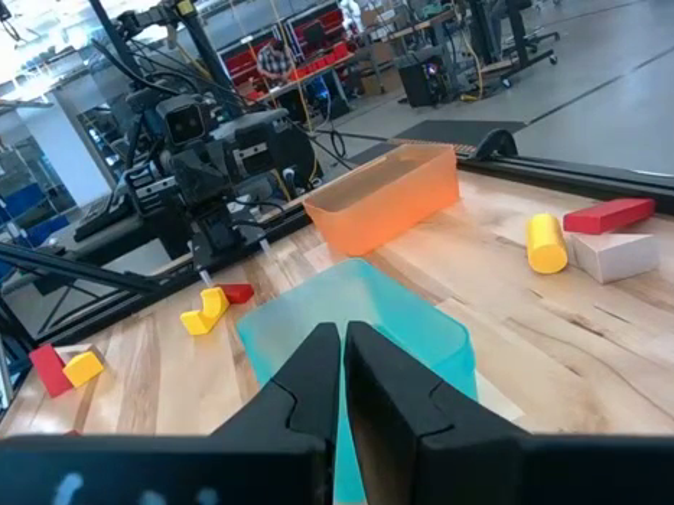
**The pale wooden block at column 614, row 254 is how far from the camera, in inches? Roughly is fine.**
14 inches

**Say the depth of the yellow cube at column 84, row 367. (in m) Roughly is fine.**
0.60 metres

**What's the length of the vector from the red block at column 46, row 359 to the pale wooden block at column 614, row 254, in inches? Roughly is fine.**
25 inches

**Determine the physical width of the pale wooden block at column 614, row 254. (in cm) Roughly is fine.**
4 centimetres

